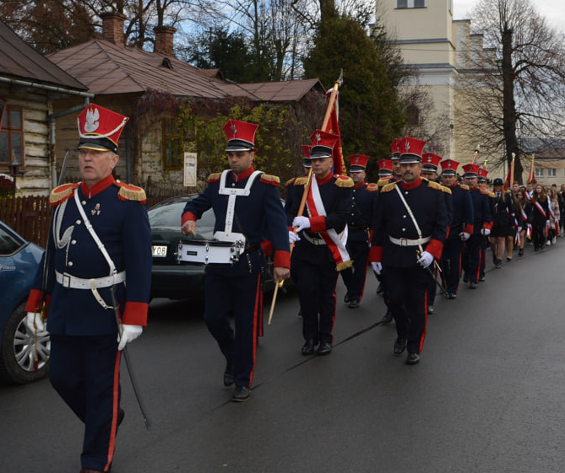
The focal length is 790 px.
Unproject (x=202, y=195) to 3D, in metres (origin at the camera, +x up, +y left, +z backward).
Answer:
(0.34, 0.66, -6.45)

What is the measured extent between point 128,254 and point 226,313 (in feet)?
6.41

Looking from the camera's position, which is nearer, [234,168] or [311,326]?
[234,168]

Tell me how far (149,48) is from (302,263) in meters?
32.5

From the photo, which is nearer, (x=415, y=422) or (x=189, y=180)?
(x=415, y=422)

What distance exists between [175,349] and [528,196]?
16.8 m

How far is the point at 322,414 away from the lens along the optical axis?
5693 mm

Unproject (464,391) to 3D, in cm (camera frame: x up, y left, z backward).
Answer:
(-123, -144, -634)

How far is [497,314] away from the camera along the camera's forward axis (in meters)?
10.4

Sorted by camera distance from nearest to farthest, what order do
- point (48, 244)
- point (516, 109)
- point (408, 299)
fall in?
point (48, 244) < point (408, 299) < point (516, 109)

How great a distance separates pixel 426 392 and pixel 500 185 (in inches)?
464

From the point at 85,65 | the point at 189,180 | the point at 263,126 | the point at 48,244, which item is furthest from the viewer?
the point at 85,65

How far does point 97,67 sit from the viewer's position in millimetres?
25482

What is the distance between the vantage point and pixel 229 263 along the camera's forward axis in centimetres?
597

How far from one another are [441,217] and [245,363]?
2647 mm

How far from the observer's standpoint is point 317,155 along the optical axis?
772cm

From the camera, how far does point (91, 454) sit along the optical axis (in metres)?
4.33

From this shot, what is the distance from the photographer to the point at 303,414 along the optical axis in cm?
568

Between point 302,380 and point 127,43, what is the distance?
33.0 m

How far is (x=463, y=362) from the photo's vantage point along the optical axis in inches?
292

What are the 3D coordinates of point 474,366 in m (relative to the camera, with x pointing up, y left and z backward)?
(-1.18, -1.74, -7.27)

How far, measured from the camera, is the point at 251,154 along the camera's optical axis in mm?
6170

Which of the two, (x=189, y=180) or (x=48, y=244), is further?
(x=189, y=180)
